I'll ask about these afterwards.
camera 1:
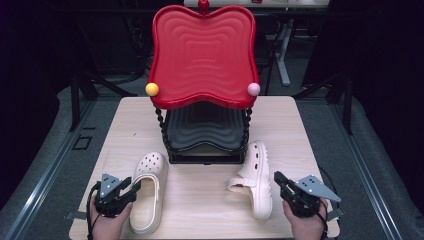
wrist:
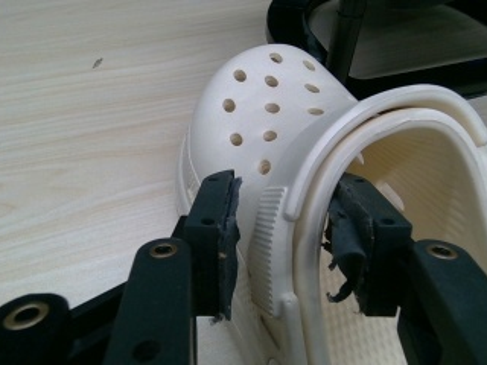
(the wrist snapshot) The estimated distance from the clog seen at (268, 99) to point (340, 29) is 7.8 cm.
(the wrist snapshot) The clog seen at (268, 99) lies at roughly 16.6 cm from the camera.
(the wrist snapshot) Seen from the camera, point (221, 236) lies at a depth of 7.7 cm.
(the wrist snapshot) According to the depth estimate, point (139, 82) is 28.0 cm from the camera.
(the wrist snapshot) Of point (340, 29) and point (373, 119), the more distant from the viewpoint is point (340, 29).
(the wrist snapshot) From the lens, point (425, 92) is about 8.6 cm away.
